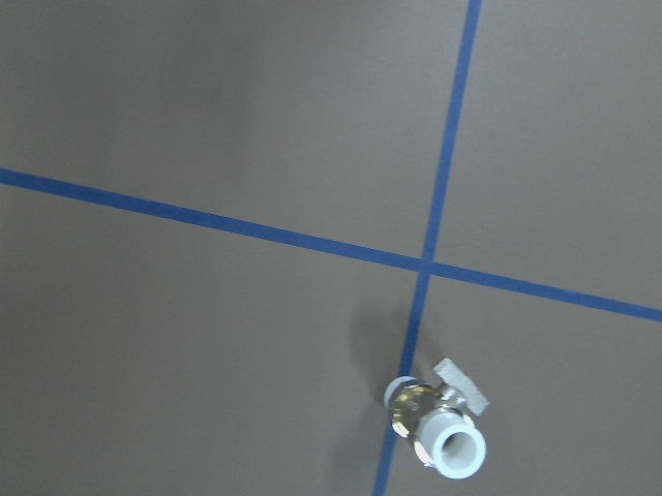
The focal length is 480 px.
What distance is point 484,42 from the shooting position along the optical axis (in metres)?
0.369

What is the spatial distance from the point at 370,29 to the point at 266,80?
0.087 m

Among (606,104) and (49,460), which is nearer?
(49,460)

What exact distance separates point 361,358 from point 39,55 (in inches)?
12.12

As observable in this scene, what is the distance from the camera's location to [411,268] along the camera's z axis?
0.369 metres

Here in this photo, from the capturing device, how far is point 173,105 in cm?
33.4

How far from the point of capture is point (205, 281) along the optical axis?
34.4 cm

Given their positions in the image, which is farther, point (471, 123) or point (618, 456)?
point (618, 456)

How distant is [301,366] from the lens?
1.178ft

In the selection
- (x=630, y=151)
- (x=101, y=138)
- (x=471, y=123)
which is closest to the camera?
(x=101, y=138)

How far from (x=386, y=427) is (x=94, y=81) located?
32.8 centimetres

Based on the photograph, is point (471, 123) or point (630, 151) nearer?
point (471, 123)

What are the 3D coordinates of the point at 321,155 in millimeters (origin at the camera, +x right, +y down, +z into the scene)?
(-7, -70, 353)

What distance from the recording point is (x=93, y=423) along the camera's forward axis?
33.7 centimetres

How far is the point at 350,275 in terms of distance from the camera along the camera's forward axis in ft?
1.187

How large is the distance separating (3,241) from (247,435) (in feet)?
0.709

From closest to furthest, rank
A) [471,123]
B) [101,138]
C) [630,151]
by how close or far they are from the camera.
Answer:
[101,138] → [471,123] → [630,151]

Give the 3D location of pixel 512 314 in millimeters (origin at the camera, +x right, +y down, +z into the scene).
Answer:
(146, 52, 385)

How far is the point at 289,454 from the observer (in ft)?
1.184

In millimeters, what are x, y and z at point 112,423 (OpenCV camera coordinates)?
(-155, 122, 339)

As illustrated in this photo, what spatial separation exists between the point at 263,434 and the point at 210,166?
0.200 meters

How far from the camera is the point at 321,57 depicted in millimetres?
349

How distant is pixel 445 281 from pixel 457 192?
0.229 ft
